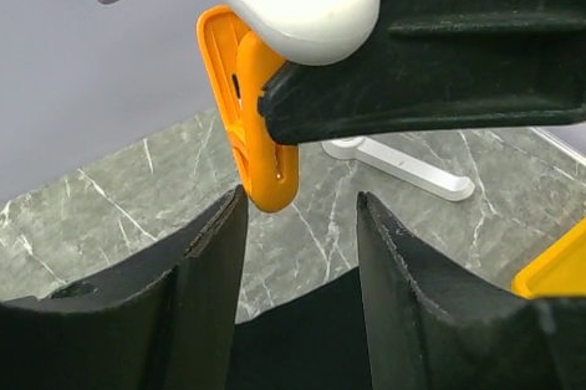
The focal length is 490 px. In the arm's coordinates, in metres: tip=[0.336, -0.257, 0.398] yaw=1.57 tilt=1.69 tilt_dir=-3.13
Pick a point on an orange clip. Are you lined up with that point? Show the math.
Orange clip: pixel (240, 62)
Where the gripper would land if lowered vertically: (301, 201)
Gap right in the image ~ -0.017 m
Gap up in the image ~ -0.002 m
Image right, in the arm's axes = (cos(yaw), sin(yaw)) = (cos(1.57), sin(1.57)) = (0.001, 1.000)
Image up, in the arm's axes = (-sin(yaw), cos(yaw)) = (-1.000, 0.001)
Move = gap right * image right + gap up * image up = -0.017 * (0.001, 1.000) + (-0.002) * (-1.000, 0.001) = (0.002, -0.017) m
New position = tip + move = (0.336, -0.257) + (0.002, -0.017) = (0.338, -0.274) m
Distance to move = sqrt(0.002**2 + (-0.017)**2) = 0.017 m
Lined up (within 0.02 m)? 0.017 < 0.02, so yes
